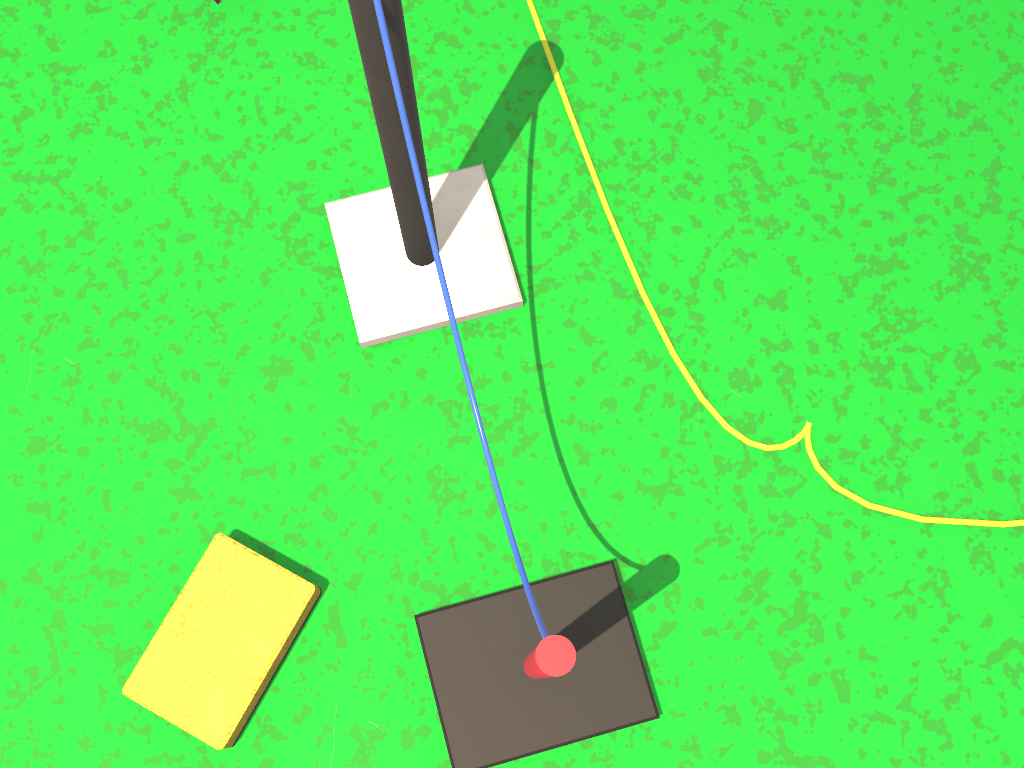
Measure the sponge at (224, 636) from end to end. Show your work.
Physical size ≈ 10.8 cm
Endpoints: (174, 724), (269, 559)
Size in the image = √((269 - 174)² + (724 - 559)²) = 190 px
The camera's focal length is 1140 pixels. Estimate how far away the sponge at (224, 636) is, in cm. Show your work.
Depth = focal length × physical size / size in the image = 1140 × 10.8 / 190 = 64.8 cm
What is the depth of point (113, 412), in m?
0.739
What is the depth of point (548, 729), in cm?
67.6
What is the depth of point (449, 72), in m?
0.803
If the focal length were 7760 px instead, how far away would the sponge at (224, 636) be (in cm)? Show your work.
Depth = focal length × physical size / size in the image = 7760 × 10.8 / 190 = 441.1 cm
